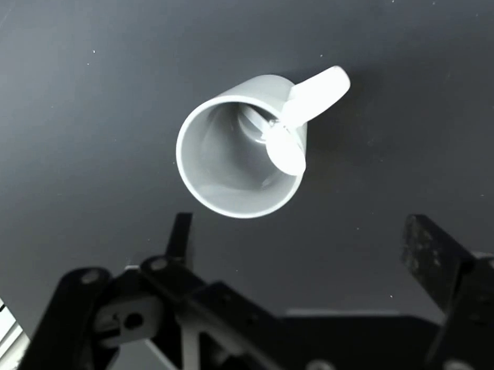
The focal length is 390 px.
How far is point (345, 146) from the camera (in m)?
0.358
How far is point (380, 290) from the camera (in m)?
0.412
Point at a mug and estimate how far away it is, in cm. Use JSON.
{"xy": [241, 138], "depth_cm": 36.7}
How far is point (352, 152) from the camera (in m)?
0.358
